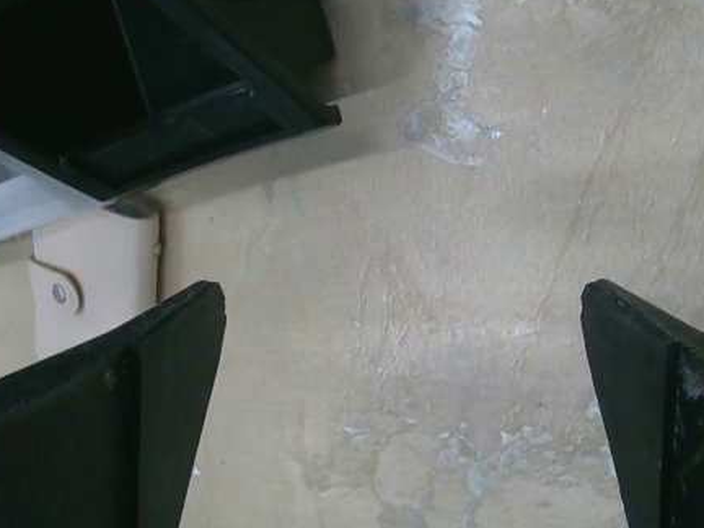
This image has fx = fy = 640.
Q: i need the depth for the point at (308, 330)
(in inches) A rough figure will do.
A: 11 in.
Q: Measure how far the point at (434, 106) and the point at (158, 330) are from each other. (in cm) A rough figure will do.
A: 13 cm.
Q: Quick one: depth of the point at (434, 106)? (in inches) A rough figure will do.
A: 8 in.
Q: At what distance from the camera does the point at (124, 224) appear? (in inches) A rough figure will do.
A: 12 in.
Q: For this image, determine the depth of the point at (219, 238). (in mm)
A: 282 mm.
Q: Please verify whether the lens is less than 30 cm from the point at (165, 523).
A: Yes.
